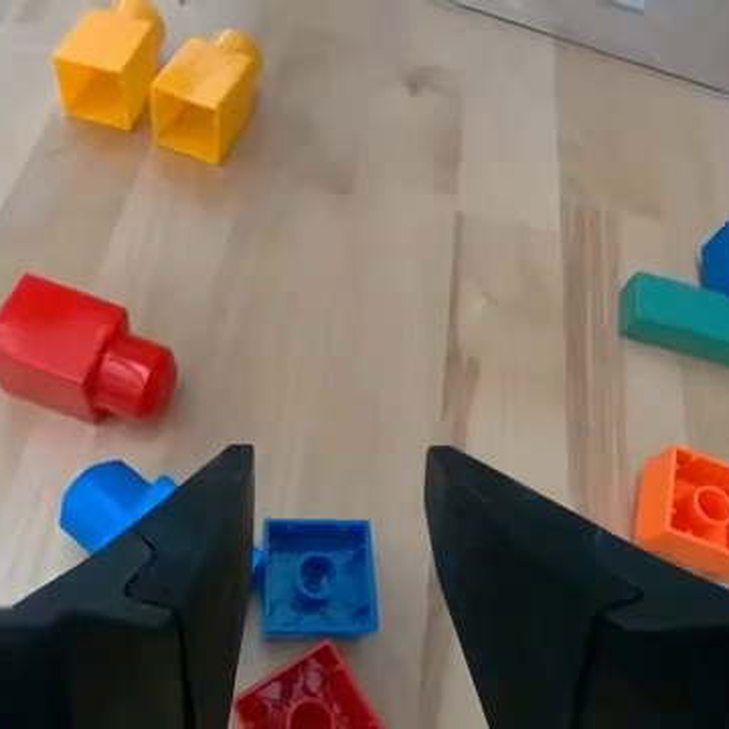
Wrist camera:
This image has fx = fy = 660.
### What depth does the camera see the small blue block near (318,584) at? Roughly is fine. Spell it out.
eight inches

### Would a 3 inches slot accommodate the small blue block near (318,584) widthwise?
yes

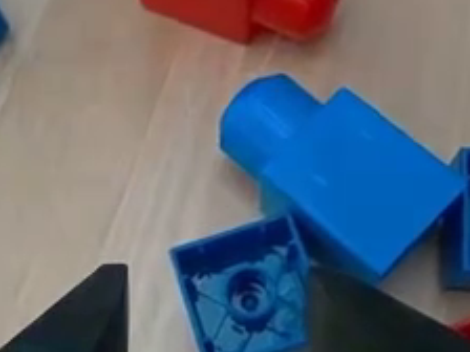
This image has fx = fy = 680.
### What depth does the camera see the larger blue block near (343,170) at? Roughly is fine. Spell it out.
six inches

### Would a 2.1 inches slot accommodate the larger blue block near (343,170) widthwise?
yes

